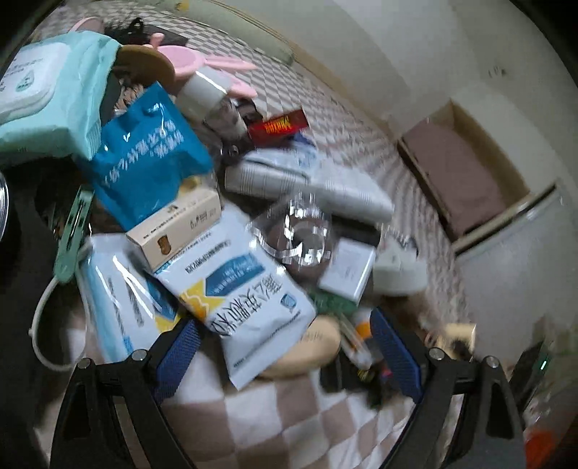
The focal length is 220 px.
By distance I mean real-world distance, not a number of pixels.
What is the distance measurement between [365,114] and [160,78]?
1.260 metres

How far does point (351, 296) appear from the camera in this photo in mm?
167

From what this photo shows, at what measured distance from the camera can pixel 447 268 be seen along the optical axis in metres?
0.712

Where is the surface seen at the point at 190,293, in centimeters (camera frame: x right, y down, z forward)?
(-4.8, 2.3, 10.3)

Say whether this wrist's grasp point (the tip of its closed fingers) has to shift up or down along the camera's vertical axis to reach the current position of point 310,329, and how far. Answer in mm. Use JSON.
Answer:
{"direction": "down", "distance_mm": 19}

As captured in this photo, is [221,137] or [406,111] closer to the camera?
[221,137]

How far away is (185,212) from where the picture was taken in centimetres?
11.6

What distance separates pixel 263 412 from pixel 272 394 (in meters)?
0.016

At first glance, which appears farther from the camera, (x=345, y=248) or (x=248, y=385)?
(x=345, y=248)

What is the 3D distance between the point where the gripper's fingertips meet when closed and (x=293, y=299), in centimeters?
0.6

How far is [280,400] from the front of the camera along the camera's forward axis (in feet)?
0.437

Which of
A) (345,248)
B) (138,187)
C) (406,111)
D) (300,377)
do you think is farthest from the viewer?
(406,111)

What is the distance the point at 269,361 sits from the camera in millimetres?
108

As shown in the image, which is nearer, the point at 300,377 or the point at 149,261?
the point at 149,261

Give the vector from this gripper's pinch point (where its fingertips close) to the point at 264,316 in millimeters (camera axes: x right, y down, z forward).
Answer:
(-11, 2, -17)

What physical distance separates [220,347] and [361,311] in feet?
0.377

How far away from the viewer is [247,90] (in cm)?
18.2

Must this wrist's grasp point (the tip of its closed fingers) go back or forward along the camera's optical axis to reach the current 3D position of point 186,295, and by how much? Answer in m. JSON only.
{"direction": "back", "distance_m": 0.029}

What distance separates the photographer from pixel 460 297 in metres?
0.678

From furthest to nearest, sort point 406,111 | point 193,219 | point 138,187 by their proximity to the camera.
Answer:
point 406,111, point 193,219, point 138,187

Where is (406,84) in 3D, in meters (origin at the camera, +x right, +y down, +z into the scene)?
(0.674, -0.915, 0.857)

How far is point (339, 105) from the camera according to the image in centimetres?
82.0

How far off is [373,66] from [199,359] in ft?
4.203

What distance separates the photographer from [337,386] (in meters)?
0.170

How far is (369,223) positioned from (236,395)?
0.576 feet

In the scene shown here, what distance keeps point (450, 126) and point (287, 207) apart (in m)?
1.658

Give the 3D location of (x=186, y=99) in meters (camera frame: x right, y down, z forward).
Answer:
(-0.071, -0.106, 0.121)
